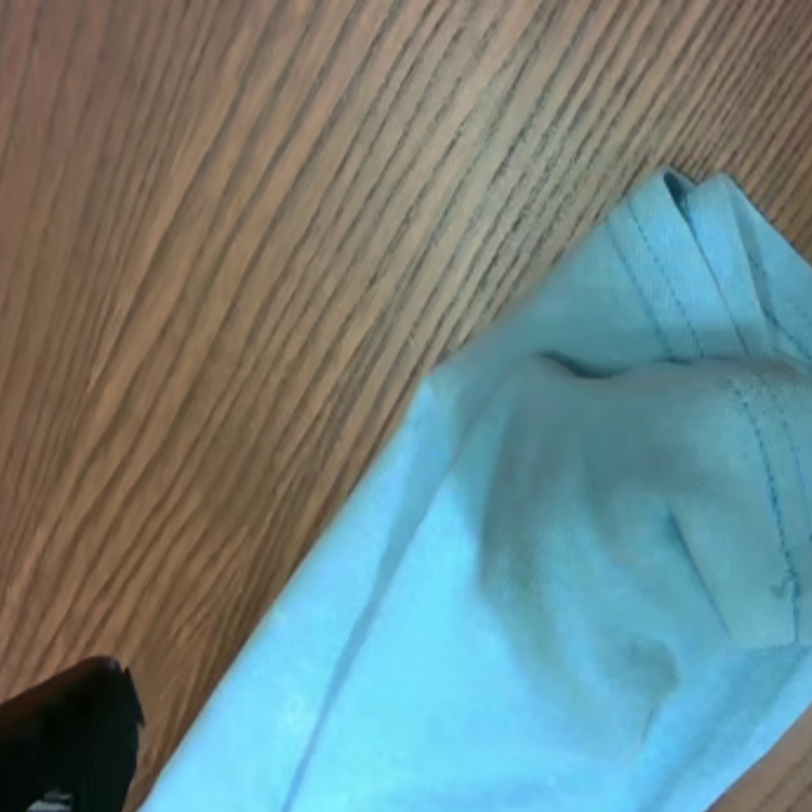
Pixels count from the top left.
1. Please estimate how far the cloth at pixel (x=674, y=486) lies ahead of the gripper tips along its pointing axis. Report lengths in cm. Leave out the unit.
6.7
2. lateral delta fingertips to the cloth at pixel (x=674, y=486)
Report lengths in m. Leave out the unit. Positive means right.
+0.037
